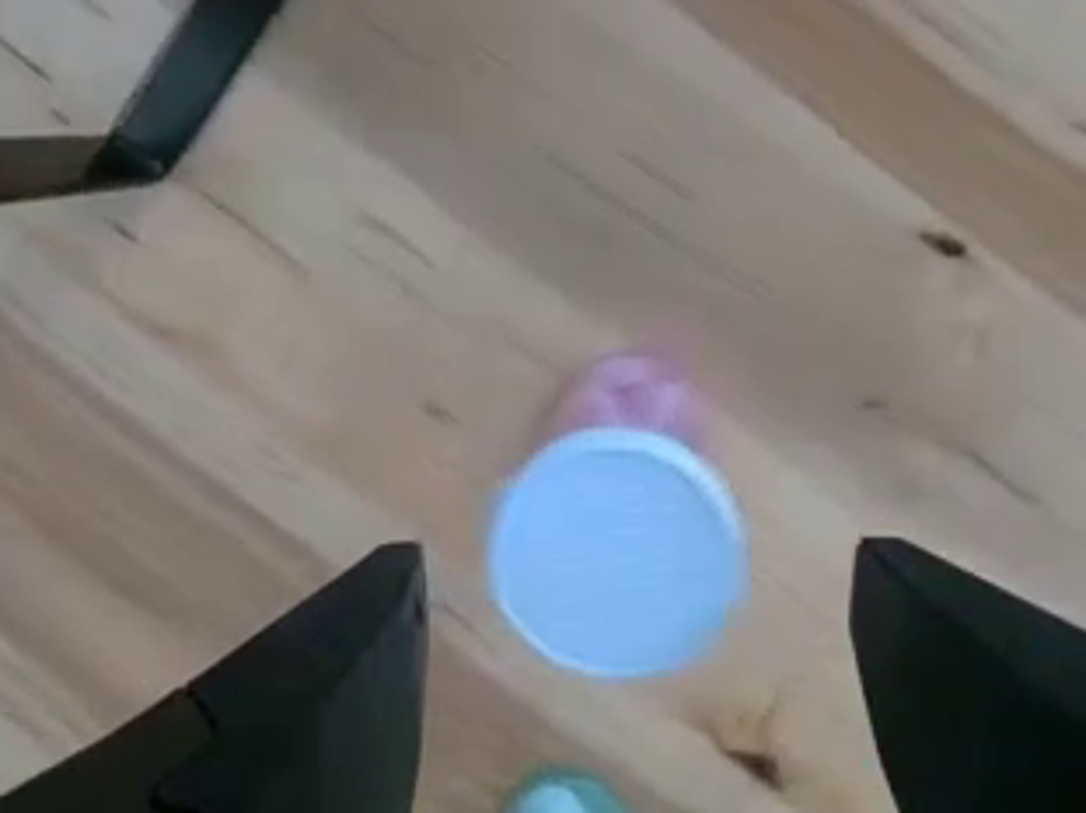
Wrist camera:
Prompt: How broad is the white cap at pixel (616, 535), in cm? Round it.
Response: Around 3 cm

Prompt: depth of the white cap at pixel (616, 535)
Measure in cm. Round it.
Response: Around 12 cm

